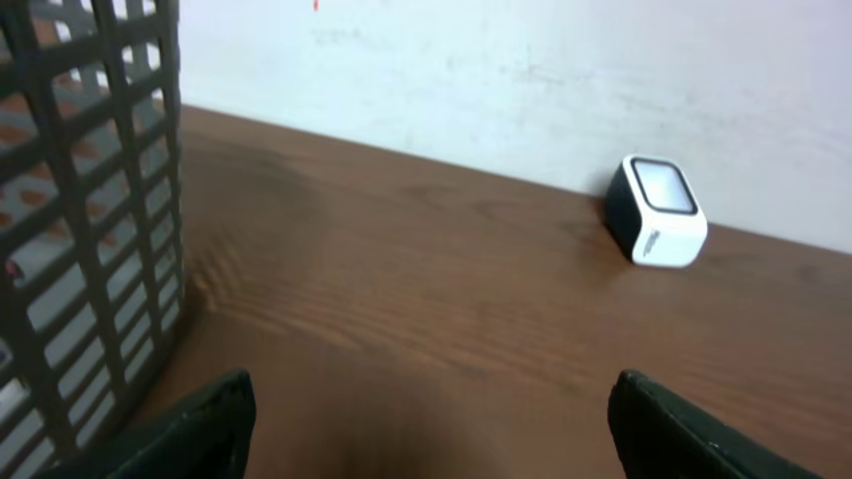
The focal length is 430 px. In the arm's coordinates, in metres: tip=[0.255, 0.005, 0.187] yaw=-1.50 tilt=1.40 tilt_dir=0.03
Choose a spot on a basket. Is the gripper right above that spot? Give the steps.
Basket: at (99, 318)
Going straight down, the gripper lands: below the picture
Gap right in the picture ~ -0.132 m
Gap up in the picture ~ 0.077 m
Picture right, in the arm's axes = (cos(yaw), sin(yaw)) = (cos(-1.50), sin(-1.50)) = (0.071, -0.997)
Picture up, in the arm's axes = (-sin(yaw), cos(yaw)) = (0.997, 0.071)
Move = gap right * picture right + gap up * picture up = -0.132 * (0.071, -0.997) + 0.077 * (0.997, 0.071) = (0.067, 0.137) m
Target = tip + move = (0.255, 0.005) + (0.067, 0.137) = (0.322, 0.142) m
Distance to move = sqrt(0.067**2 + 0.137**2) = 0.153 m
Lined up (within 0.02 m)? 0.153 >= 0.02, so no
